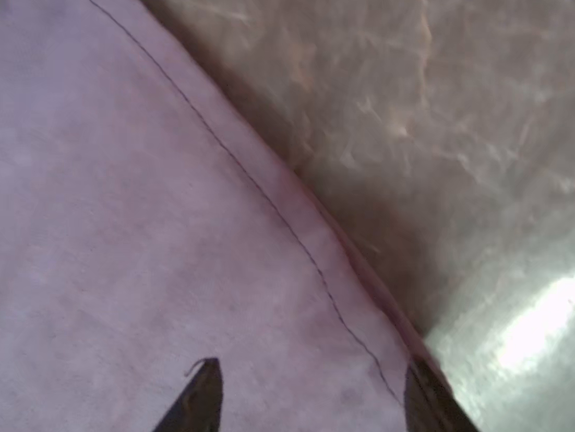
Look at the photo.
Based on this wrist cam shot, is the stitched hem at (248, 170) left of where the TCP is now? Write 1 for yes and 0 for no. 1
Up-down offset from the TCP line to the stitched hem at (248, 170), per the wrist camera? up 1.2 in
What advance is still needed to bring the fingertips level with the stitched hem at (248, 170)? approx. 2.5 in
